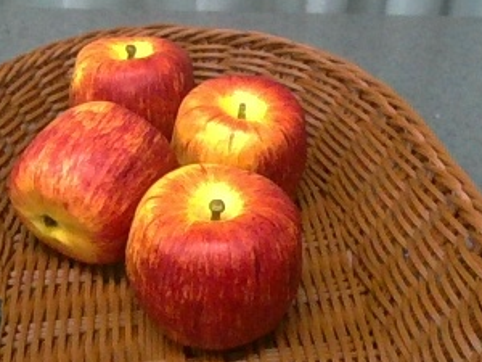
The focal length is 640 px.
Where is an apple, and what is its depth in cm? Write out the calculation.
Position in the image: (214, 251)
Edge pixels: (202, 350), (225, 166)
Size in pixels = √((225 - 202)² + (350 - 166)²) = 185 px
Actual size ≈ 7.0 cm
Depth = focal length × actual size / size in pixels = 640 × 7.0 / 185 = 24.2 cm
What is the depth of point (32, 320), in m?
0.27
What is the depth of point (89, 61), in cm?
34.0
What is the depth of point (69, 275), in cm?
29.5
